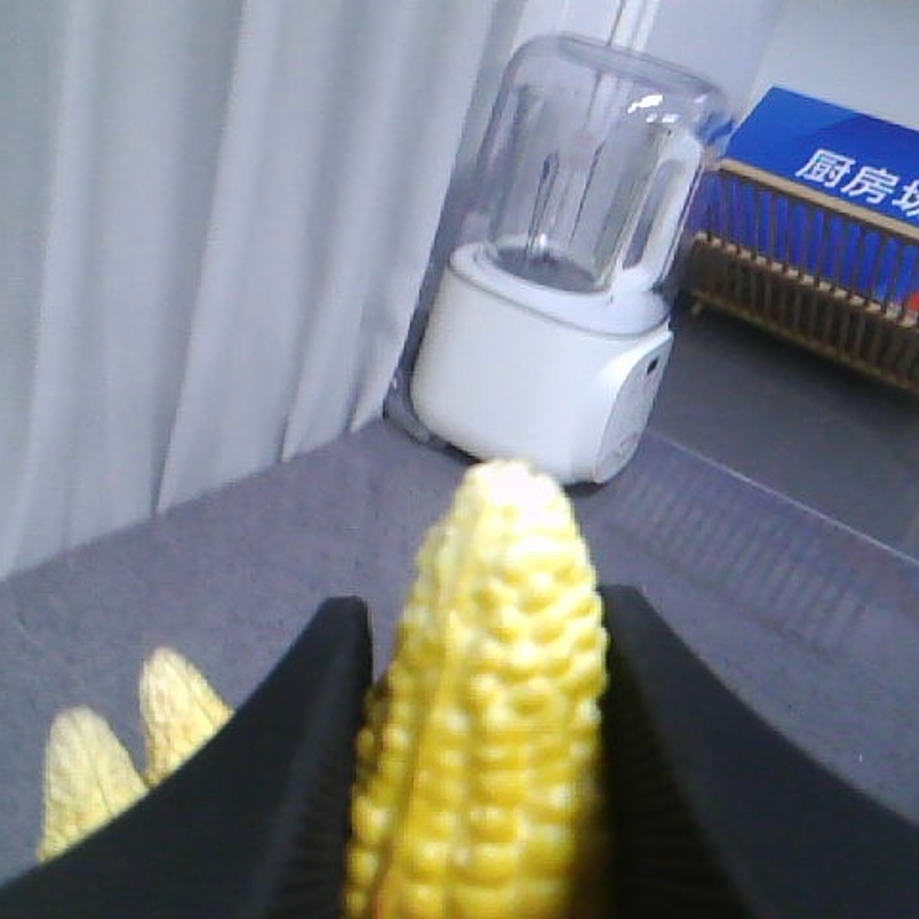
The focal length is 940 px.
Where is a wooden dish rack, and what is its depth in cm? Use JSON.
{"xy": [895, 301], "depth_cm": 120.5}
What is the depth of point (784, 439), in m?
1.132
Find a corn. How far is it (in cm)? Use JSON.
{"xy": [479, 793], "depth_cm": 8.5}
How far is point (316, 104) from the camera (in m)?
0.641
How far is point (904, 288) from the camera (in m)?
1.191
